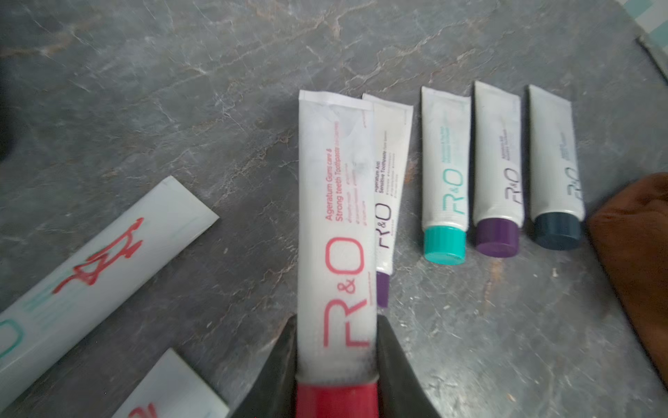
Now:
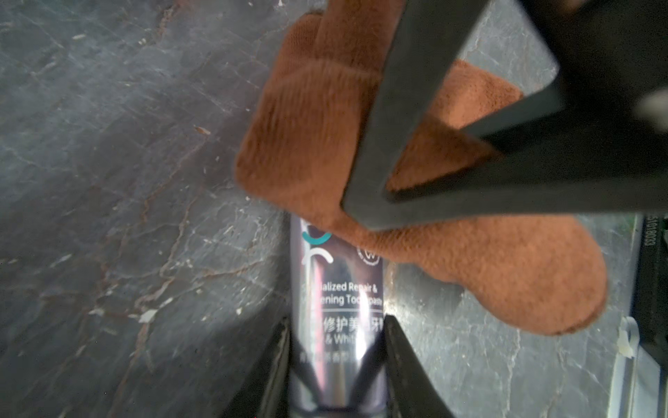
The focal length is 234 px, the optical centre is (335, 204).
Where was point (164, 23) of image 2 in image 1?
[489, 294]
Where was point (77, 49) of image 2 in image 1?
[448, 317]
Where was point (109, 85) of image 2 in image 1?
[464, 349]
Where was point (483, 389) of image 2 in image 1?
out of view
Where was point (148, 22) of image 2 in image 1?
[480, 293]
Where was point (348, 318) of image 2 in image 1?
out of view
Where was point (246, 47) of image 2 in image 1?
[537, 317]
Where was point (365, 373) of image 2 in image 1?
moved
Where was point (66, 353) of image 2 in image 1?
out of view
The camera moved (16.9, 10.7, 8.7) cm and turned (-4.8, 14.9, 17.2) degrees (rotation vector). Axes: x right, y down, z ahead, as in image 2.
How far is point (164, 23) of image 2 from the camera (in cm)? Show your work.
In image 1: (489, 294)
Lens distortion: small, but non-square pixels can throw off triangulation
Estimated depth ≈ 12.2 cm
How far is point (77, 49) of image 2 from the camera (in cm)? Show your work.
In image 1: (448, 317)
Lens distortion: small, but non-square pixels can throw off triangulation
Estimated depth ≈ 10.5 cm
